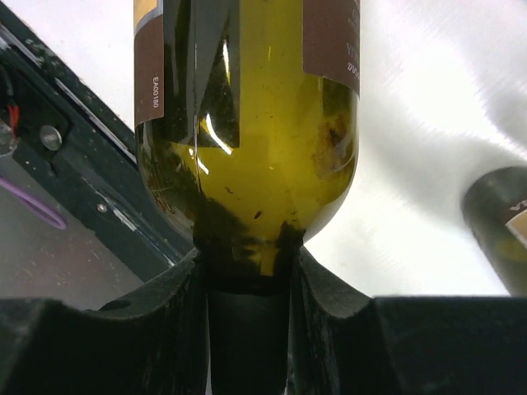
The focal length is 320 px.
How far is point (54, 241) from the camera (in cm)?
45.6
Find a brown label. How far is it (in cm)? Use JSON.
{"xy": [332, 22], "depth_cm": 8.7}
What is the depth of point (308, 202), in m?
0.098
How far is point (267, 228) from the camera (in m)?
0.098
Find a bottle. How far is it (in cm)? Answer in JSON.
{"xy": [248, 82], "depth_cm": 8.2}
